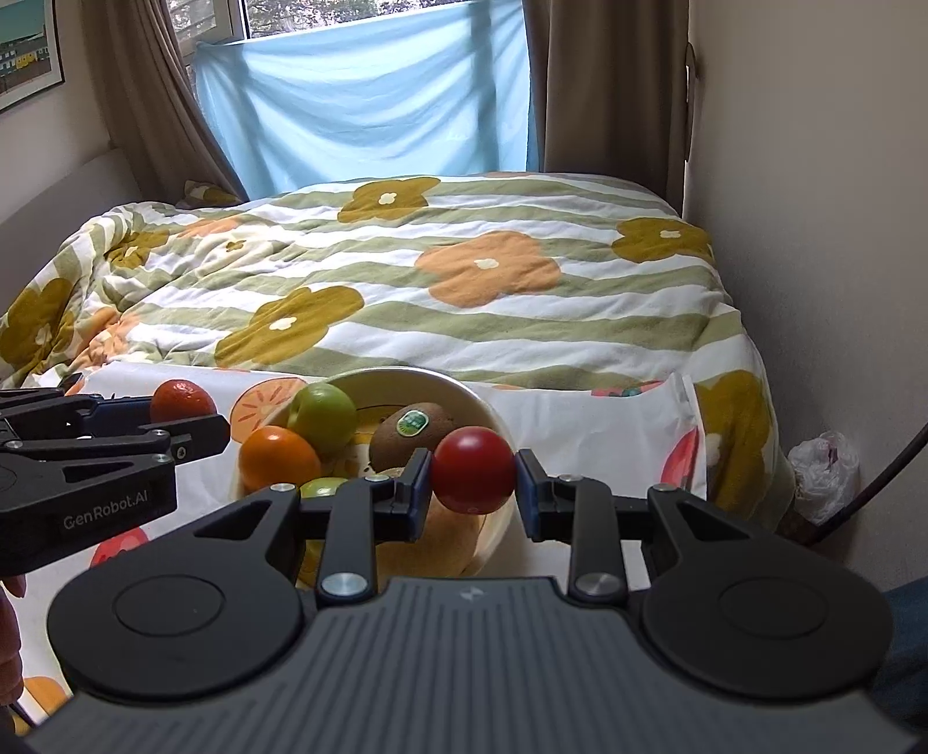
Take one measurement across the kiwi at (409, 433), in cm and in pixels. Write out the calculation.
Physical size ≈ 6.1 cm
Endpoints: (369, 454), (448, 414)
Apparent size = √((448 − 369)² + (454 − 414)²) = 89 px
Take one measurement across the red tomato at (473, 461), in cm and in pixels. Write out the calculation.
Physical size ≈ 2.8 cm
Endpoints: (473, 427), (473, 514)
Apparent size = 514 − 427 = 87 px
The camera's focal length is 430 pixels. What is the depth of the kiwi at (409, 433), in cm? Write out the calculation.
Depth = focal length × physical size ÷ apparent size = 430 × 6.1 ÷ 89 = 29.5 cm
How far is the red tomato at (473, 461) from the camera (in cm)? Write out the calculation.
Depth = focal length × physical size ÷ apparent size = 430 × 2.8 ÷ 87 = 13.8 cm
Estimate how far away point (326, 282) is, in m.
0.85
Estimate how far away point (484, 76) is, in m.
1.25
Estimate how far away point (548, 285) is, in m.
0.79
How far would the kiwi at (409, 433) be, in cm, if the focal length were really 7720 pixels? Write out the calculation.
Depth = focal length × physical size ÷ apparent size = 7720 × 6.1 ÷ 89 = 529.1 cm
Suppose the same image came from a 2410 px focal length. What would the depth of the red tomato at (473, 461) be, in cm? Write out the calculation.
Depth = focal length × physical size ÷ apparent size = 2410 × 2.8 ÷ 87 = 77.6 cm
